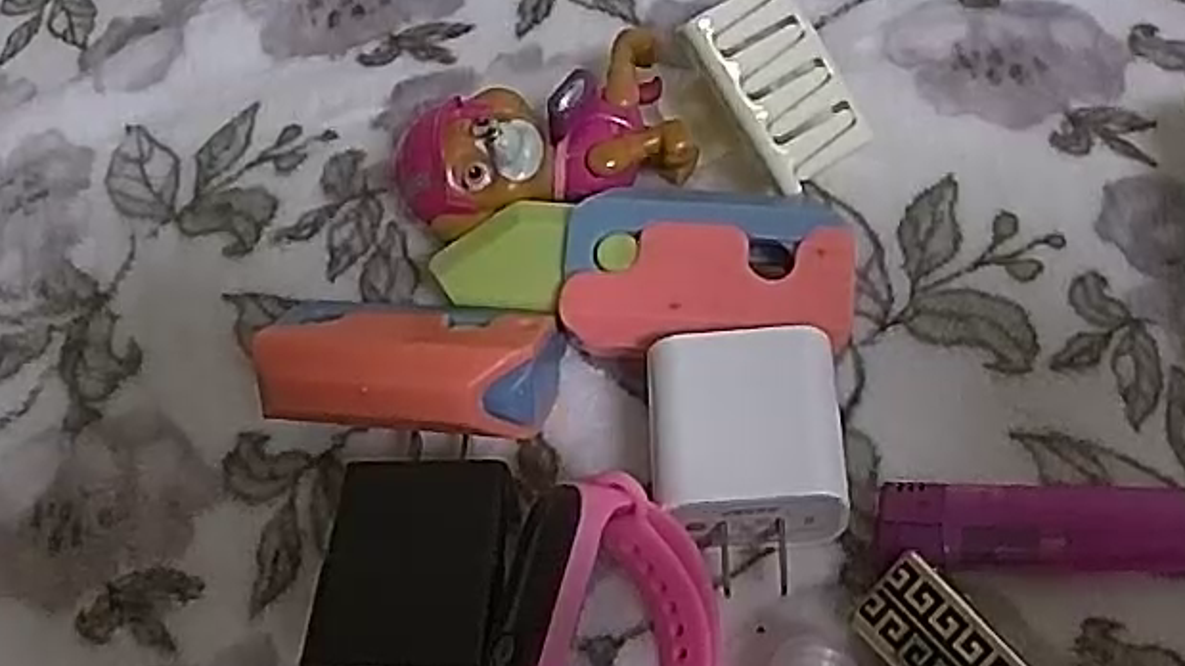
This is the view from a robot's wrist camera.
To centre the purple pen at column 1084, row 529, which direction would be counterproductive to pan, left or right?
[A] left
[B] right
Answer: A
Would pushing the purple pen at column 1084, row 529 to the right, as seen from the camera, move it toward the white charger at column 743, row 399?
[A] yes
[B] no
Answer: B
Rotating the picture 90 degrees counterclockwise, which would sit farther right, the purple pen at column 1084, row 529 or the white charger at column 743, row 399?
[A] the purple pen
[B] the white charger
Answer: A
